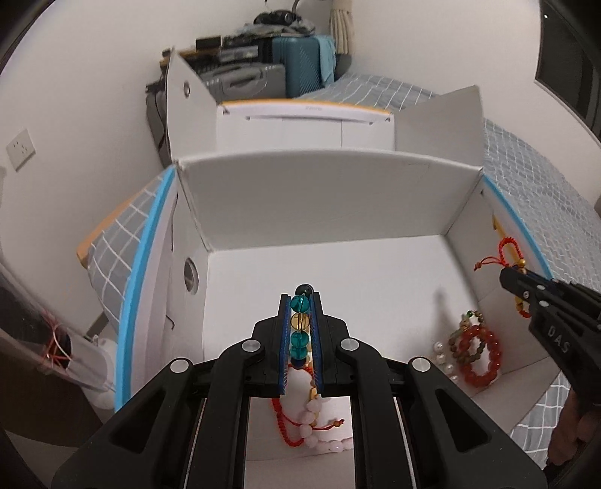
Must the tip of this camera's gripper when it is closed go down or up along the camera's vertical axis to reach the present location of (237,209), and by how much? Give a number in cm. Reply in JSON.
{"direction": "up", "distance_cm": 7.1}

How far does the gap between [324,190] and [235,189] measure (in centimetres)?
8.1

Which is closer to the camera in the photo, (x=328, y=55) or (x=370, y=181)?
(x=370, y=181)

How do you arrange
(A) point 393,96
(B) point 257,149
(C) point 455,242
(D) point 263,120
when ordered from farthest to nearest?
(A) point 393,96
(D) point 263,120
(C) point 455,242
(B) point 257,149

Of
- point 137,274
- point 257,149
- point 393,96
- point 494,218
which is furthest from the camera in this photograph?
point 393,96

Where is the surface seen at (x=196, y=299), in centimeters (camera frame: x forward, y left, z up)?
(19.5, 9.5, -4.8)

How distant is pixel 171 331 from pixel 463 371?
275 millimetres

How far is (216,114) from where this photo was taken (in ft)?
1.114

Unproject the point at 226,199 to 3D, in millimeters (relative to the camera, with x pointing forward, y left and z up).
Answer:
(201, 66, 44)

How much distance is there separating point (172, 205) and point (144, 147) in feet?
2.265

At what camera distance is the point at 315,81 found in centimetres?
81.5

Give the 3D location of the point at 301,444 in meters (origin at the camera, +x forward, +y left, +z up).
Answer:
(0.141, -0.002, -0.165)

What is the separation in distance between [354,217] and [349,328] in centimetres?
11.6

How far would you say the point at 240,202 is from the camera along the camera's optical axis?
0.677 feet

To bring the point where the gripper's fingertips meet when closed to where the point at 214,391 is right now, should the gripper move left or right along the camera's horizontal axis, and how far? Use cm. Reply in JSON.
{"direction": "left", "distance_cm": 2.3}

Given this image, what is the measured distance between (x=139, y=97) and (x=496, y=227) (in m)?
0.905

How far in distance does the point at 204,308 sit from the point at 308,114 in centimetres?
35.4

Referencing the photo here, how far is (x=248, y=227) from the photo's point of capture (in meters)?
0.234

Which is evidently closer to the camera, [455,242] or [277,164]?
[277,164]

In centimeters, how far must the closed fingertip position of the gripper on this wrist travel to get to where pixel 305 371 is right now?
9.0

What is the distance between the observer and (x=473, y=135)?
0.207m

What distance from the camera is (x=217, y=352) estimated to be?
0.188 m

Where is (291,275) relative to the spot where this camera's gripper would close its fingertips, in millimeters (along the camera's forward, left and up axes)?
(112, 8, 6)

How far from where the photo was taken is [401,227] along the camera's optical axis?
26.7cm

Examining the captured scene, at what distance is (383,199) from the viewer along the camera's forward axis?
0.749 ft

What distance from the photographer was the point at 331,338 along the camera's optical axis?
3.13 inches
